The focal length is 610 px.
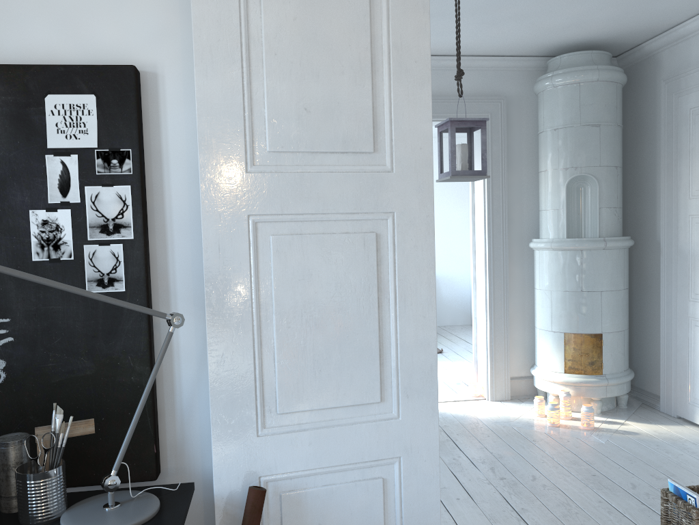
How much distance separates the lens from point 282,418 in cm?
168

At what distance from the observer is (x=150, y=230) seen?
5.72ft

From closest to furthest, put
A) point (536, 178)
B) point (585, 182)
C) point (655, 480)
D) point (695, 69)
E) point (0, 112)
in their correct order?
1. point (0, 112)
2. point (655, 480)
3. point (695, 69)
4. point (585, 182)
5. point (536, 178)

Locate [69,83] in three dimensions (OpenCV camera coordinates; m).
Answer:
(-0.76, -0.51, 1.64)

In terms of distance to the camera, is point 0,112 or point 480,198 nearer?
point 0,112

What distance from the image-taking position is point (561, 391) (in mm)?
4522

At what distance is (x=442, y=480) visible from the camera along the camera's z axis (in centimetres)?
348

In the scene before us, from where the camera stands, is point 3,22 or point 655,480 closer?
point 3,22

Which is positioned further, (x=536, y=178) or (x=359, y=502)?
(x=536, y=178)

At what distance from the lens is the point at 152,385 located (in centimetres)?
172

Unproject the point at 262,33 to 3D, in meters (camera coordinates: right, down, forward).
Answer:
(-0.23, -0.64, 1.61)

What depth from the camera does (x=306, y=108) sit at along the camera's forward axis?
1651 mm

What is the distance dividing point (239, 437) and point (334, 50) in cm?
109

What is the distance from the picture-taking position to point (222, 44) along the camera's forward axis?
5.18ft

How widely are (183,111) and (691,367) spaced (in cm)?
405

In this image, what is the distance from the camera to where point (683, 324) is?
4362mm

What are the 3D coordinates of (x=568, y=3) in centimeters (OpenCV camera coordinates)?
(136, -167, 375)

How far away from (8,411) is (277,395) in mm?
740

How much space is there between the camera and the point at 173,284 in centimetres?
176

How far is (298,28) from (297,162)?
1.17ft

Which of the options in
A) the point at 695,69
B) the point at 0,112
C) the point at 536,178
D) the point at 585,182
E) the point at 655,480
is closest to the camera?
the point at 0,112

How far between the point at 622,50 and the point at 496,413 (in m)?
3.04

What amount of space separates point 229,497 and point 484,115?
4027 mm
